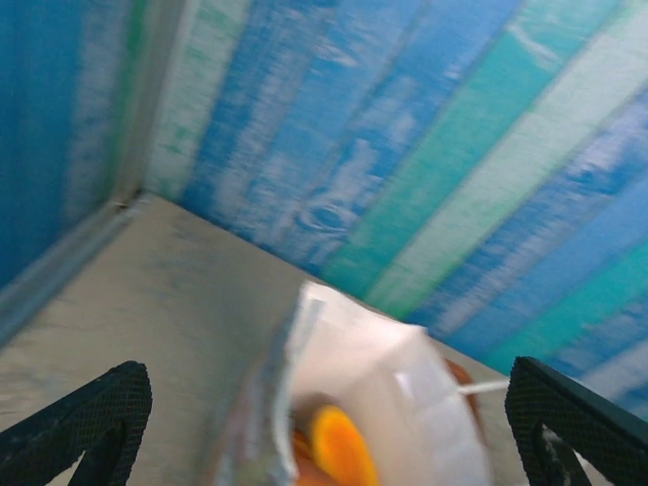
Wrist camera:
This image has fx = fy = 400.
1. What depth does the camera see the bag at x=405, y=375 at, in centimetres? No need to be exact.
35 cm or so.
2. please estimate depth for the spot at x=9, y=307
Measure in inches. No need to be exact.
Depth: 19 in.
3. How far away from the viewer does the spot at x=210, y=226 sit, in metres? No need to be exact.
Its depth is about 0.68 m.
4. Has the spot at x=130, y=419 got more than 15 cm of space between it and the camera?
no
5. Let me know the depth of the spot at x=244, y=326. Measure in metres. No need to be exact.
Depth: 0.58 m.
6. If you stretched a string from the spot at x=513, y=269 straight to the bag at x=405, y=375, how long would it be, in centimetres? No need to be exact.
Straight line: 41 cm.
